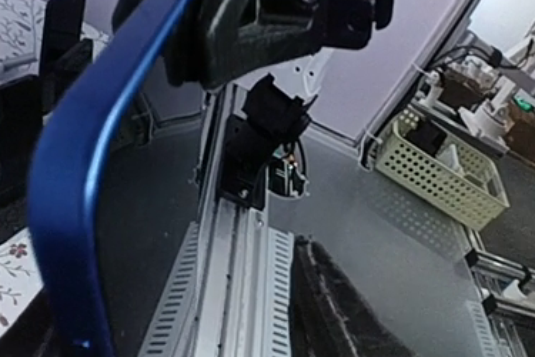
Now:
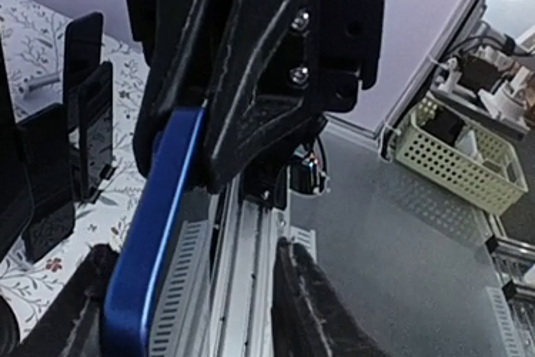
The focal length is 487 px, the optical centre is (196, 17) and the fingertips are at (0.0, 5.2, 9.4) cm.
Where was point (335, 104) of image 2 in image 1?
[346, 38]
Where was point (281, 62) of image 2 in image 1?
out of view
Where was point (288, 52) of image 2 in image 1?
out of view
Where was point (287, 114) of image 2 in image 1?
[294, 33]
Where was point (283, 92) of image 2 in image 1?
[289, 12]
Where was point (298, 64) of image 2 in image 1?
out of view
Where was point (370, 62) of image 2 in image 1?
out of view
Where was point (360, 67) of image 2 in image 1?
out of view
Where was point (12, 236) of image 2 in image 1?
out of view
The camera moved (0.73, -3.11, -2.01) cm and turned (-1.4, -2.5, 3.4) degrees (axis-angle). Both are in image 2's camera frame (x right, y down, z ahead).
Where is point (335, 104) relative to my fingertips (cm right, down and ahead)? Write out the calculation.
In image 1: (346, 38)
Lens distortion: small
Corrected for the turn = (346, 38) rotated by (1.4, 2.5, -3.4) degrees = (370, 17)
Disparity in y = 17 − 104 = -87 px
Pixels from centre = 17 − 17 = 0 px
Depth = (focal length × move down − pixels from centre × move ahead) / disparity = (487 × (-3.11) − 0 × (-2.01)) / (-87) = (-1514.57 − 0) / (-87) = -1514.57 / (-87) = 17.4 cm
Right of the camera ≈ 5.2 cm
Down from the camera ≈ 3.2 cm
Offset = (right, down, depth) − fingertips = (5.2, 3.2, 17.4) − (0.0, 5.2, 9.4) = (5.2, -2.0, 8.0) cm
Would the fingertips close on that exact spot? no
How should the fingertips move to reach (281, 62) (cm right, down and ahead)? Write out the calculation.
In image 1: out of view, so can't triangulate
Estimated depth ≈ 16.2 cm
Right of the camera = (x − centre x) × depth / focal length = (281 − 196) × 16.2 / 487 = 2.8 cm
Down from the camera = (y − centre y) × depth / focal length = (62 − 17) × 16.2 / 487 = 1.5 cm
Offset = (right, down, depth) − fingertips = (2.8, 1.5, 16.2) − (0.0, 5.2, 9.4) = (2.8, -3.7, 6.8) cm
Would the fingertips close on that exact spot? no
